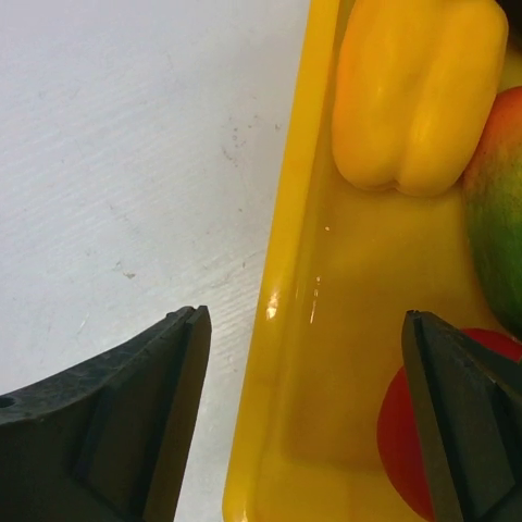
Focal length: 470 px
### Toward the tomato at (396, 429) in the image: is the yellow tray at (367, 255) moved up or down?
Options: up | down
down

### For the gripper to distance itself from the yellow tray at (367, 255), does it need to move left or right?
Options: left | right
left

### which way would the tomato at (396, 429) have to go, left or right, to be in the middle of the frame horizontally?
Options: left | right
left

